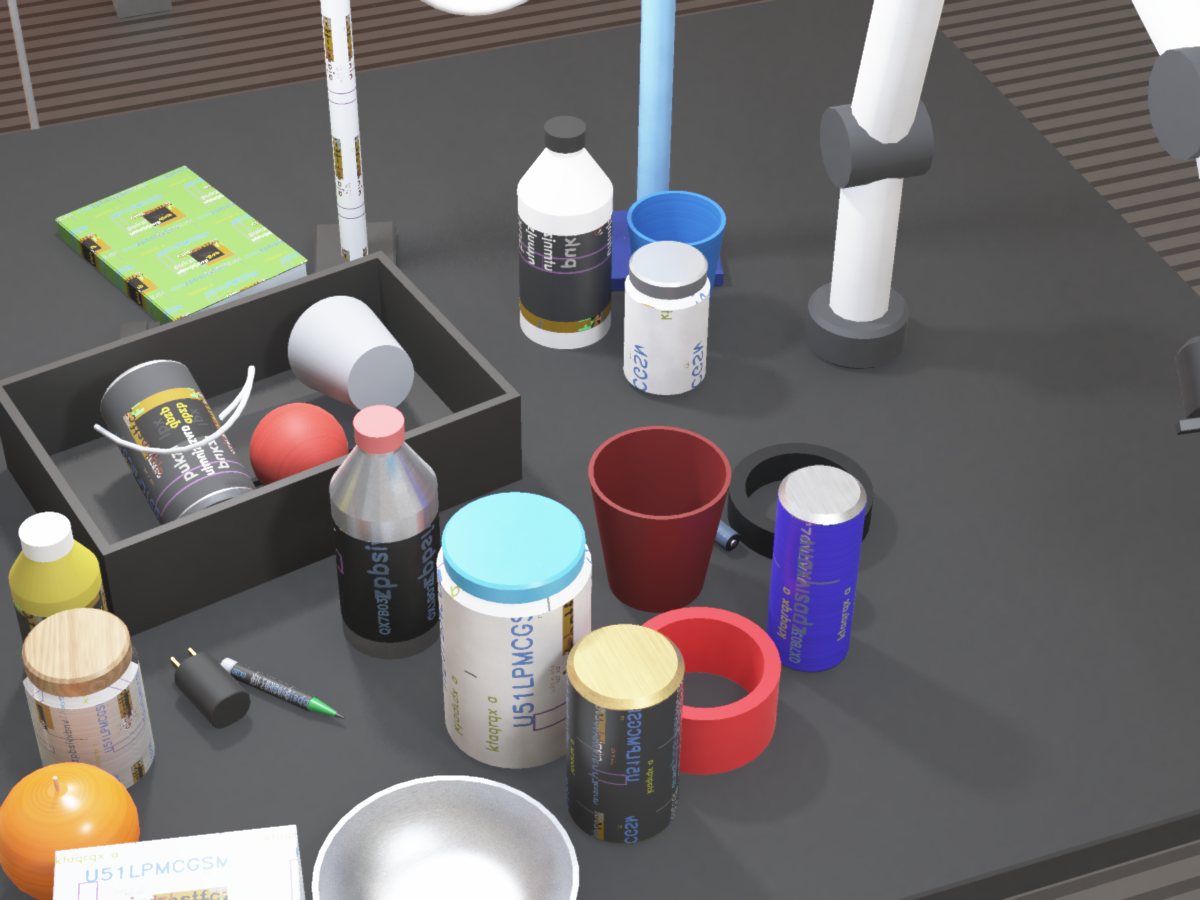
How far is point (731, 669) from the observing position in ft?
4.454

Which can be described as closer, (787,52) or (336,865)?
(336,865)

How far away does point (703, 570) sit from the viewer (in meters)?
1.401

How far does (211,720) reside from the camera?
1.317 meters

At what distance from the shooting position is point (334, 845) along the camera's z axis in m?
1.216

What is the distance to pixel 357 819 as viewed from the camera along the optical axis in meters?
1.231

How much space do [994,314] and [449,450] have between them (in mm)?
467

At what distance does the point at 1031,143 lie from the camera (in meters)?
1.849

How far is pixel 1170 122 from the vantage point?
3.674 feet

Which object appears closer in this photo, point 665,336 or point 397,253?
point 665,336

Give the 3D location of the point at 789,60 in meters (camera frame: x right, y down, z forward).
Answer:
(0.171, -0.352, 1.952)

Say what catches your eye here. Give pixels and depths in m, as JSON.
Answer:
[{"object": "jar", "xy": [666, 318], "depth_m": 1.528}, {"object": "cup", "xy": [658, 486], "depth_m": 1.428}]

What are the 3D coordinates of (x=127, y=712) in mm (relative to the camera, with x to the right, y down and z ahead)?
(-273, 152, 1252)

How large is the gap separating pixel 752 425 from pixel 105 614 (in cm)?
51.0

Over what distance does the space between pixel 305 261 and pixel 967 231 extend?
531 mm

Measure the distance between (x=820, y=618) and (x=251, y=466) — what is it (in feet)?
1.388

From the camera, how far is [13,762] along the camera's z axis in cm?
130.6

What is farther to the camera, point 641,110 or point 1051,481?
point 641,110
